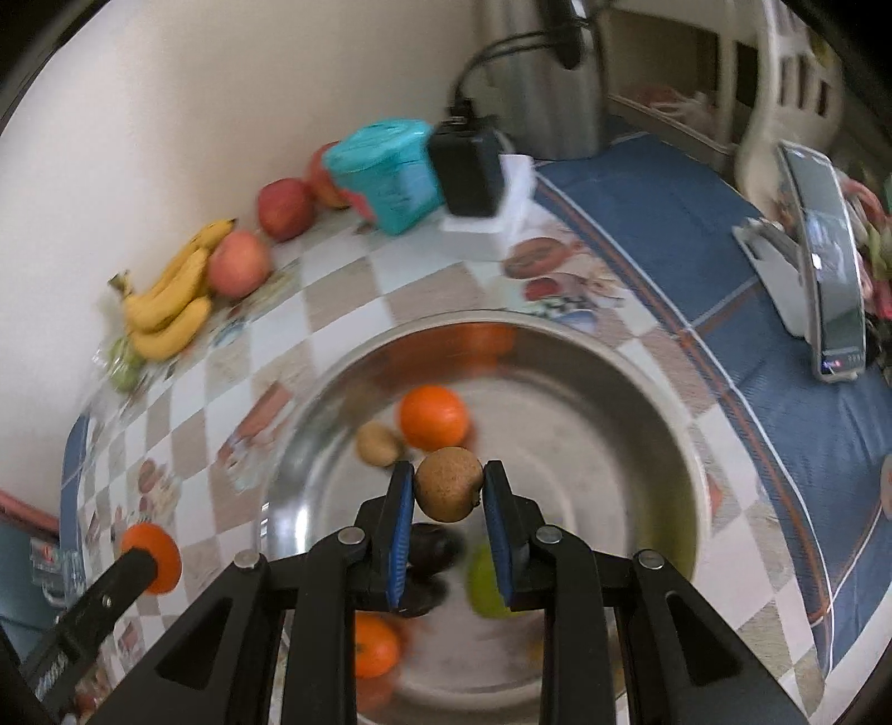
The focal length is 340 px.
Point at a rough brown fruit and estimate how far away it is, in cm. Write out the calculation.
Position in the image: (449, 483)
Endpoints: (449, 447), (449, 522)
Size in the image = 522 − 447 = 75 px
Real size ≈ 2.6 cm
Distance from the camera = focal length × real size ÷ size in the image = 340 × 2.6 ÷ 75 = 11.8 cm
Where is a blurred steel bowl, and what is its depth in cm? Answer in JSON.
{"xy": [586, 357], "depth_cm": 16.0}
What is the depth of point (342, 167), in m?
0.22
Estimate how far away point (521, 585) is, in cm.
6.8
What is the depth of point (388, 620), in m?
0.15
